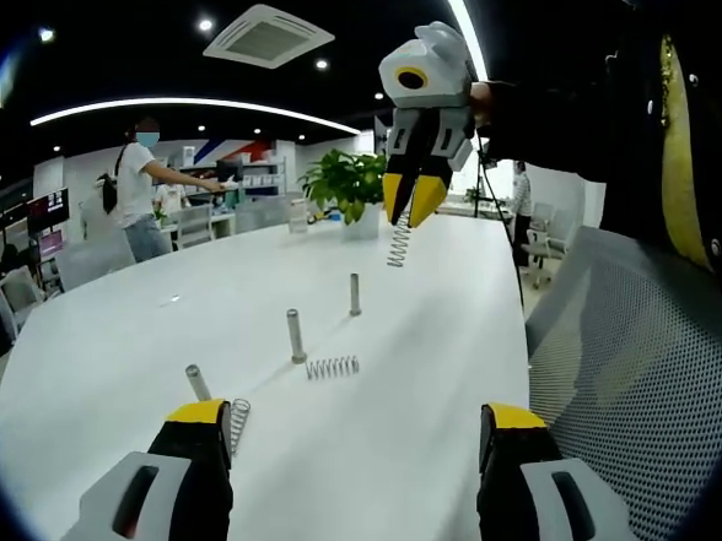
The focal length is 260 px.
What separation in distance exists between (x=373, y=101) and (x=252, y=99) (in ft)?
7.845

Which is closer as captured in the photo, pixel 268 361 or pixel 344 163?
pixel 268 361

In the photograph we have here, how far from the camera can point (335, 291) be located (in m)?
0.449

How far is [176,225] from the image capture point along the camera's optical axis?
255.7cm

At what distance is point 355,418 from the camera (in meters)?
0.183

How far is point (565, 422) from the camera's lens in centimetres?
13.9

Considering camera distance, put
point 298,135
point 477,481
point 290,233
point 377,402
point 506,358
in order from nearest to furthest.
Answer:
point 477,481 → point 377,402 → point 506,358 → point 290,233 → point 298,135

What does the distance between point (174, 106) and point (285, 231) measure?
466.2 cm

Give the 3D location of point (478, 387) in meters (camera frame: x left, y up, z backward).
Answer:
(-0.110, -0.108, -0.208)

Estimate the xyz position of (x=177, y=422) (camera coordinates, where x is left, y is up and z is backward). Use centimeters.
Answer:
(7.1, -5.7, -6.8)

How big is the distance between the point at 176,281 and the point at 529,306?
2.593 m

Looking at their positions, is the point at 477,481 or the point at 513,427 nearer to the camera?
the point at 513,427

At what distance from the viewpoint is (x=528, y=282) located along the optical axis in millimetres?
2664

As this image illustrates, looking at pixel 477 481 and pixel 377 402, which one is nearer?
pixel 477 481

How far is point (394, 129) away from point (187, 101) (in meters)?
4.304

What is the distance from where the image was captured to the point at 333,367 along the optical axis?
0.249 meters

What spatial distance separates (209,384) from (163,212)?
3.903m

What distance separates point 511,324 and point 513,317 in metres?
0.025

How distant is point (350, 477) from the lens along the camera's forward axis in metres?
0.130

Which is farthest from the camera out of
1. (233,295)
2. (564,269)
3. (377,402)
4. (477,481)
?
(233,295)

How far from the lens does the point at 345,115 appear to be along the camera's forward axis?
5.123 metres

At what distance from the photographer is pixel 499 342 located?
0.899ft

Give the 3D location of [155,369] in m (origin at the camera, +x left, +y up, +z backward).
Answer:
(0.242, -0.112, -0.217)
